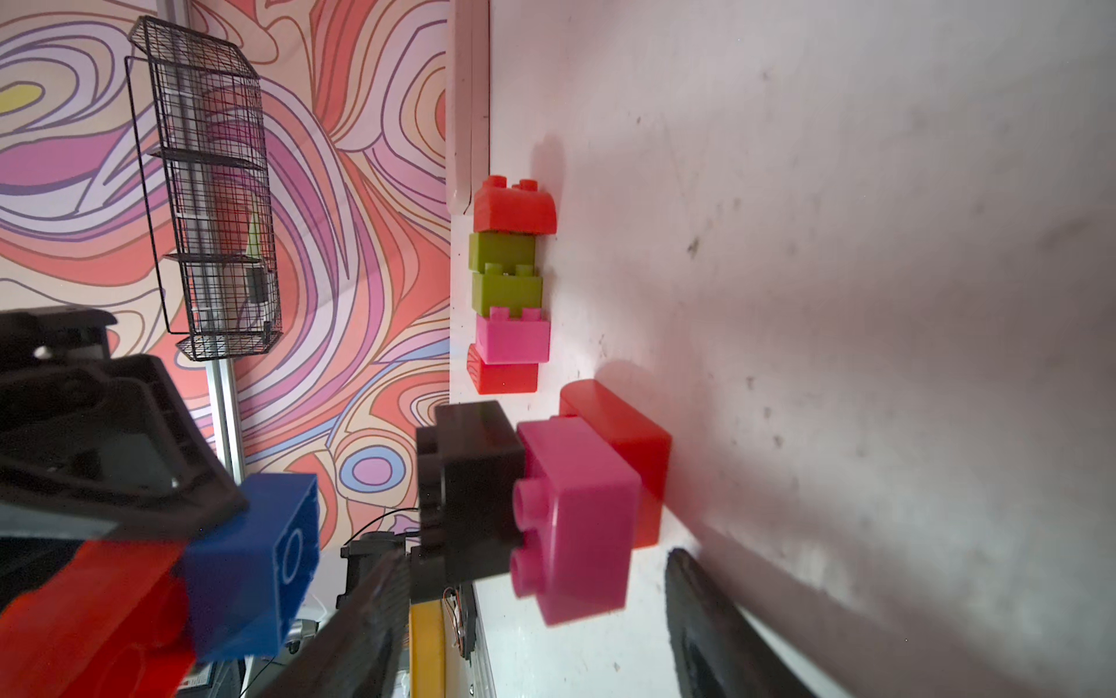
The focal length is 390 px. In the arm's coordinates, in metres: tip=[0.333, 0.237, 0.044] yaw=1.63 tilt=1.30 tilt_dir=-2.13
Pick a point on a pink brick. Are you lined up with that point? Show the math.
Pink brick: pixel (574, 513)
Where the gripper would land if lowered straight down: (542, 571)
Offset right in the image ≈ 0.015 m
Offset up in the image ≈ 0.016 m
Image right, in the arm's axes = (cos(yaw), sin(yaw)) = (cos(1.63), sin(1.63)) = (-0.059, 0.998)
Image up, in the arm's axes = (-sin(yaw), cos(yaw)) = (-0.998, -0.059)
Move = offset right * image right + offset up * image up = 0.015 * (-0.059, 0.998) + 0.016 * (-0.998, -0.059) = (-0.017, 0.014) m
New position = tip + move = (0.333, 0.237) + (-0.017, 0.014) = (0.316, 0.251) m
Length of the move = sqrt((-0.017)^2 + 0.014^2) = 0.022 m
Lined up (within 0.02 m)? 0.022 >= 0.02, so no
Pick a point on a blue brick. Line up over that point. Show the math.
Blue brick: pixel (253, 567)
Where the gripper would land if lowered straight down: (542, 571)
Offset right in the image ≈ -0.023 m
Offset up in the image ≈ 0.000 m
Image right, in the arm's axes = (cos(yaw), sin(yaw)) = (cos(1.63), sin(1.63)) = (-0.059, 0.998)
Image up, in the arm's axes = (-sin(yaw), cos(yaw)) = (-0.998, -0.059)
Move = offset right * image right + offset up * image up = -0.023 * (-0.059, 0.998) + 0.000 * (-0.998, -0.059) = (0.001, -0.023) m
New position = tip + move = (0.333, 0.237) + (0.001, -0.023) = (0.334, 0.214) m
Length of the move = sqrt(0.001^2 + (-0.023)^2) = 0.023 m
Lined up to begin with (within 0.02 m)? 0.023 >= 0.02, so no
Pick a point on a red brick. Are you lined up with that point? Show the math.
Red brick: pixel (634, 447)
Where the gripper would land if lowered straight down: (542, 571)
Offset right in the image ≈ 0.003 m
Offset up in the image ≈ 0.028 m
Image right, in the arm's axes = (cos(yaw), sin(yaw)) = (cos(1.63), sin(1.63)) = (-0.059, 0.998)
Image up, in the arm's axes = (-sin(yaw), cos(yaw)) = (-0.998, -0.059)
Move = offset right * image right + offset up * image up = 0.003 * (-0.059, 0.998) + 0.028 * (-0.998, -0.059) = (-0.028, 0.001) m
New position = tip + move = (0.333, 0.237) + (-0.028, 0.001) = (0.305, 0.238) m
Length of the move = sqrt((-0.028)^2 + 0.001^2) = 0.028 m
Lined up (within 0.02 m)? 0.028 >= 0.02, so no
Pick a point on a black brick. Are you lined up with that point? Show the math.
Black brick: pixel (477, 477)
Where the gripper would land if lowered straight down: (542, 571)
Offset right in the image ≈ -0.004 m
Offset up in the image ≈ 0.021 m
Image right, in the arm's axes = (cos(yaw), sin(yaw)) = (cos(1.63), sin(1.63)) = (-0.059, 0.998)
Image up, in the arm's axes = (-sin(yaw), cos(yaw)) = (-0.998, -0.059)
Move = offset right * image right + offset up * image up = -0.004 * (-0.059, 0.998) + 0.021 * (-0.998, -0.059) = (-0.021, -0.005) m
New position = tip + move = (0.333, 0.237) + (-0.021, -0.005) = (0.312, 0.232) m
Length of the move = sqrt((-0.021)^2 + (-0.005)^2) = 0.022 m
Lined up (within 0.02 m)? 0.022 >= 0.02, so no
